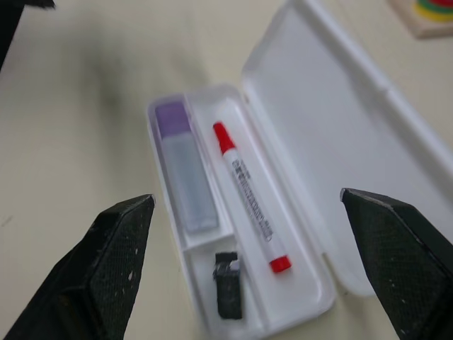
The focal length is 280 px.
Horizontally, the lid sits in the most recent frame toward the right.
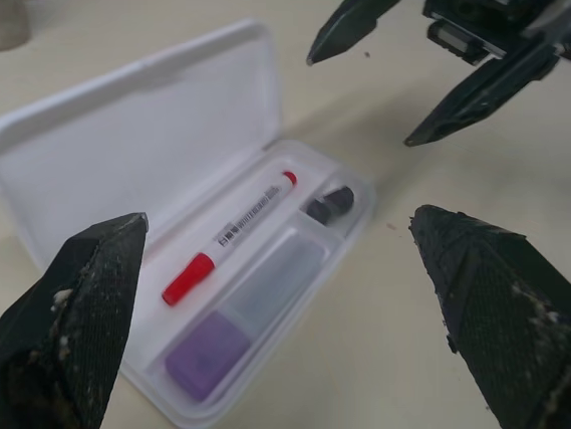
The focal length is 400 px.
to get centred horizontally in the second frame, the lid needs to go right.
